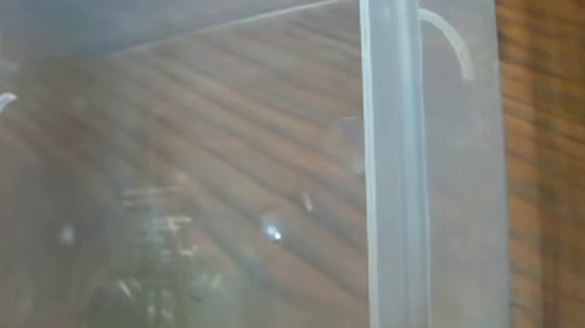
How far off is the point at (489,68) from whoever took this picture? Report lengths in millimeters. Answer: approximately 186 millimeters
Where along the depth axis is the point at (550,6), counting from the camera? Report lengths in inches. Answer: approximately 7.0 inches
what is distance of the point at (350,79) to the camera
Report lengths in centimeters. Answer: approximately 21.8 centimeters
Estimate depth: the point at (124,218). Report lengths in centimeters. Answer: approximately 25.9 centimeters
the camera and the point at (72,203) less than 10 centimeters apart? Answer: nope
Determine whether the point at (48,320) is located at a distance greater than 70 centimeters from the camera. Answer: nope
